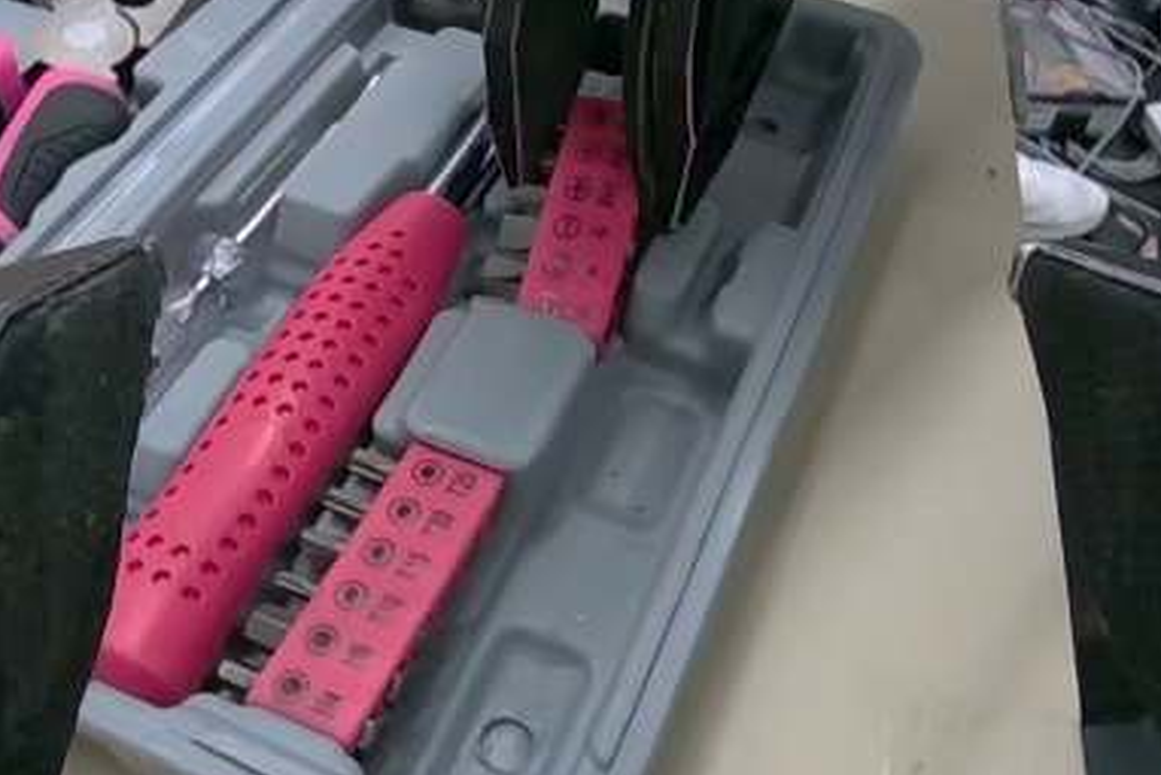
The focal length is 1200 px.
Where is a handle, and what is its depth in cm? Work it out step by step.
Position in the image: (262, 460)
Endpoints: (223, 409), (328, 476)
Size in pixels = √((328 − 223)² + (476 − 409)²) = 125 px
Real size ≈ 1.9 cm
Distance from the camera = focal length × real size / size in pixels = 1200 × 1.9 / 125 = 18.2 cm
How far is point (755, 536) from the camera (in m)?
0.20
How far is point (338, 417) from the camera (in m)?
0.19
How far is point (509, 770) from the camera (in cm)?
16.5
